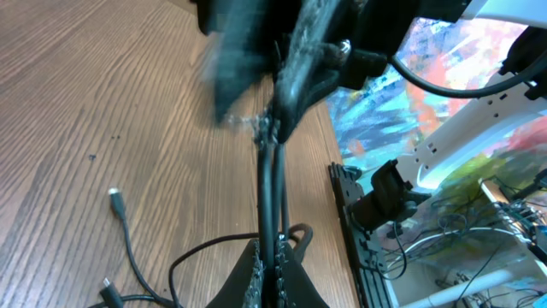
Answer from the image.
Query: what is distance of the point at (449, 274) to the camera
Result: approx. 2.033 m
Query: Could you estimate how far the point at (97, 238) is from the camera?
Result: approx. 0.313 m
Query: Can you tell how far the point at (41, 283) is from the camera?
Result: approx. 0.264 m
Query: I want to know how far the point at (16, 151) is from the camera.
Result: approx. 0.325 m
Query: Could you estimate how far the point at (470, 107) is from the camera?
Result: approx. 0.372 m
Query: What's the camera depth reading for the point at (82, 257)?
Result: approx. 0.294 m
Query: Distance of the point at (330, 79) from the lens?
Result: approx. 0.119 m
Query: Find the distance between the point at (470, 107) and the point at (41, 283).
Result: approx. 0.534 m
